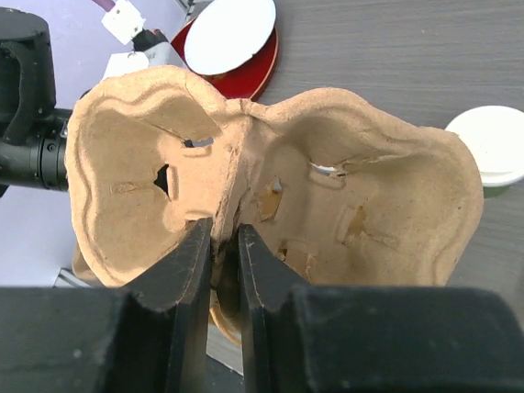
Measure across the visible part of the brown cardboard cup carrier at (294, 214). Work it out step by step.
Physical size ≈ 17.8 cm
Edge pixels: (69, 184), (469, 238)
Size in the image = √((469 − 69)² + (238 − 184)²) = 404 px
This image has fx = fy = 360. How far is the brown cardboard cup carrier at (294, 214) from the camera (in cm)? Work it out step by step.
Depth = focal length × physical size ÷ size in the image = 360 × 17.8 ÷ 404 = 15.9 cm
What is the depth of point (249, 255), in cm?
10.5
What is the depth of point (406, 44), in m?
0.572
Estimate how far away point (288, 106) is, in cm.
12.4
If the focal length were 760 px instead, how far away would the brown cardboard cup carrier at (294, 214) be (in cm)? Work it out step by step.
Depth = focal length × physical size ÷ size in the image = 760 × 17.8 ÷ 404 = 33.5 cm
